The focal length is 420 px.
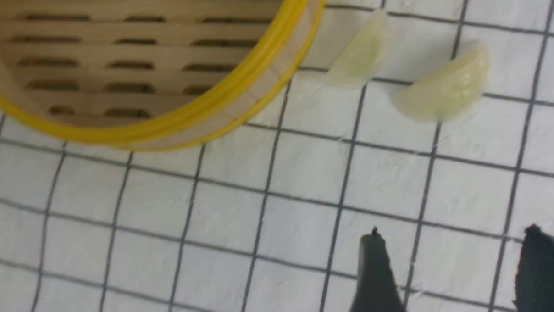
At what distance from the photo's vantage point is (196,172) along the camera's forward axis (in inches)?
10.94

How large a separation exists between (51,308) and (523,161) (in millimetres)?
319

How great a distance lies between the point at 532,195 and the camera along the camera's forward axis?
0.238 metres

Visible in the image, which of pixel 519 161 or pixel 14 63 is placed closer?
pixel 519 161

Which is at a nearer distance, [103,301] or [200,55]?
[200,55]

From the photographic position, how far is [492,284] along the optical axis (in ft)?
0.783

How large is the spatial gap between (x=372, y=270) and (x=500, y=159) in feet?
0.621

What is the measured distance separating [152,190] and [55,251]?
82mm

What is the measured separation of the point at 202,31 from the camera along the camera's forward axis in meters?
0.257

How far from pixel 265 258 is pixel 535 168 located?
170 mm

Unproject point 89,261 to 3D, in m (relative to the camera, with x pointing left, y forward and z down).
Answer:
(0.127, 0.286, 0.072)

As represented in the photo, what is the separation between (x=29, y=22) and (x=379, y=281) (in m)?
0.279

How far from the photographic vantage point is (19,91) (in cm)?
25.2

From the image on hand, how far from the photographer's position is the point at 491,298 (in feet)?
0.781

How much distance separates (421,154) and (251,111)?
0.108 meters

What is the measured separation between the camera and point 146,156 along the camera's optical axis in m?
0.285

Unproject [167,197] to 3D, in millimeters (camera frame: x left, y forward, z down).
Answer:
(73, 280, 27)

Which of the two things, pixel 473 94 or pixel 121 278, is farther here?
pixel 121 278

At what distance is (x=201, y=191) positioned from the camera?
276 mm

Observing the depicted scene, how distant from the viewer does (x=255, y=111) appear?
26.6cm

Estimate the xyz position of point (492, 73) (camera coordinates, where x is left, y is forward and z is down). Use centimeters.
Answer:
(-12.9, 24.8, -5.0)
